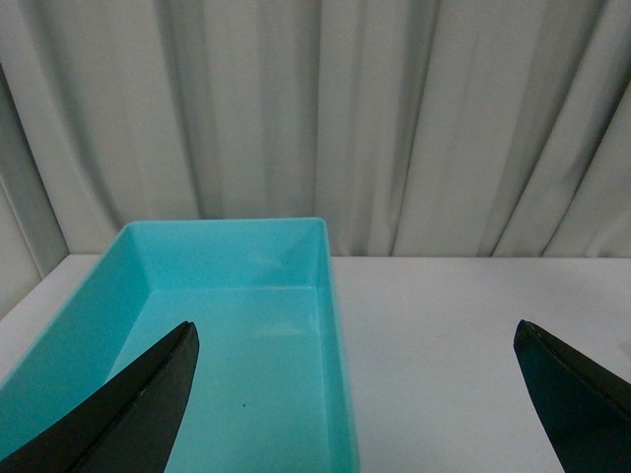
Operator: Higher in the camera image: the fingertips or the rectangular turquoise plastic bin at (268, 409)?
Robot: The fingertips
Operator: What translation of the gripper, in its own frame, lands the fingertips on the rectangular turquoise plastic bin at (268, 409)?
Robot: Left 2.0 in, down 9.7 in, forward 6.3 in
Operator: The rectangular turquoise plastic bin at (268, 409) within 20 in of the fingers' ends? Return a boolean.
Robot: True
